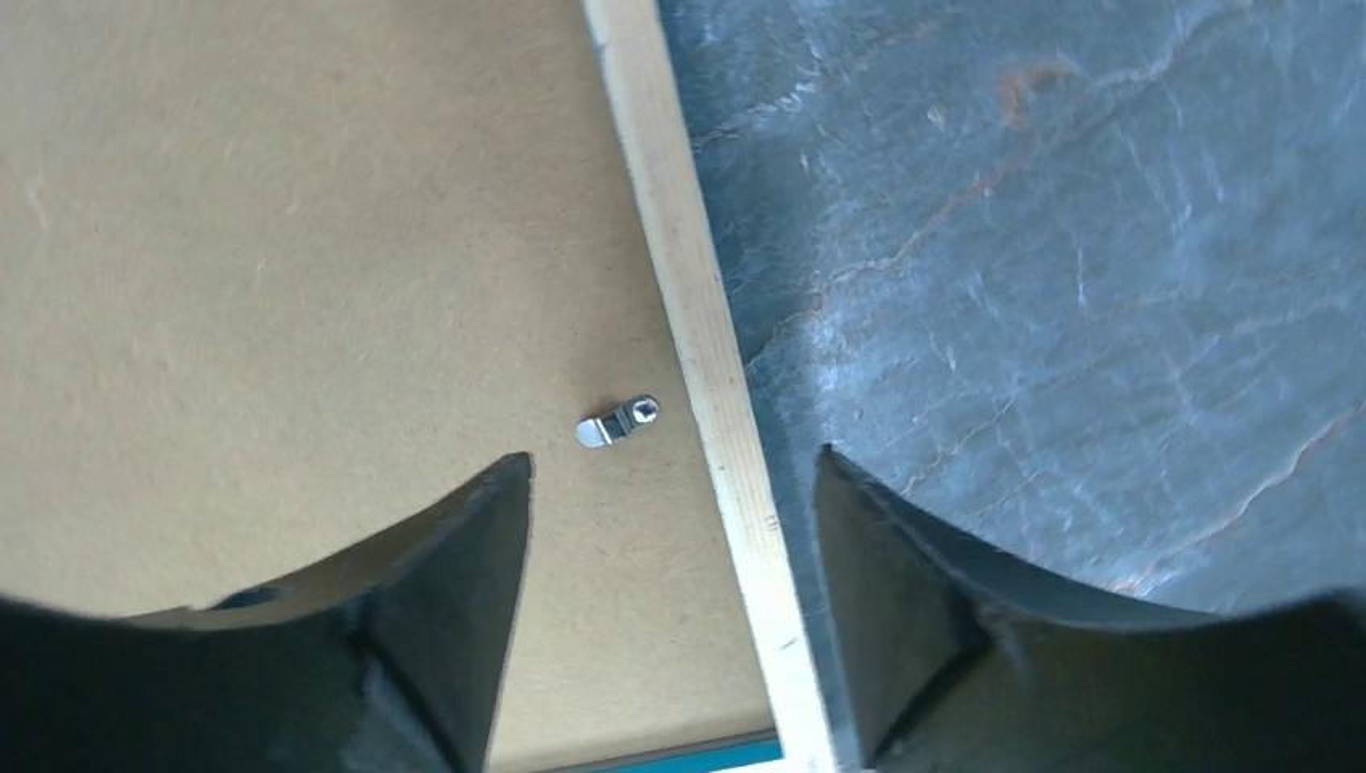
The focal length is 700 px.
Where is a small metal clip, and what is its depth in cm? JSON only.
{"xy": [604, 430], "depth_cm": 19.0}
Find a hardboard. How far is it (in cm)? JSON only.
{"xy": [329, 290], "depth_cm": 18.2}
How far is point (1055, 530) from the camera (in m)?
0.202
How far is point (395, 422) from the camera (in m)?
0.194
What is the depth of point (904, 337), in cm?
18.5
